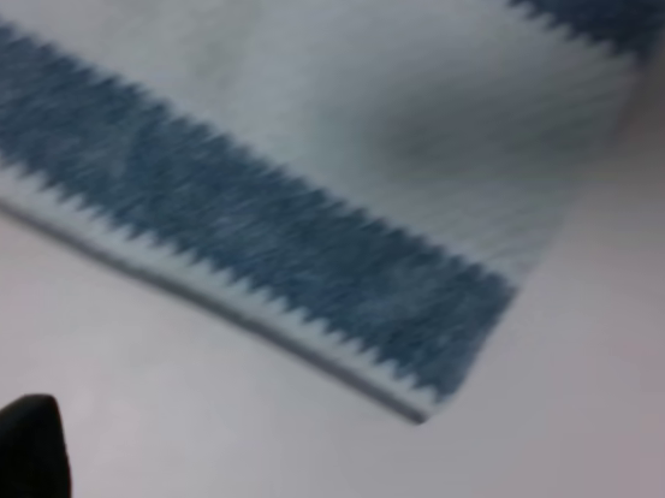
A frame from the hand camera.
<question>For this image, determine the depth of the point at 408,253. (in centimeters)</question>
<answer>Depth: 27.0 cm.</answer>
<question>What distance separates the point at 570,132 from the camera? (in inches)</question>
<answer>Roughly 10.7 in from the viewpoint.</answer>
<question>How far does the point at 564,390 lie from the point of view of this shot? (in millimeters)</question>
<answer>About 286 mm from the camera.</answer>
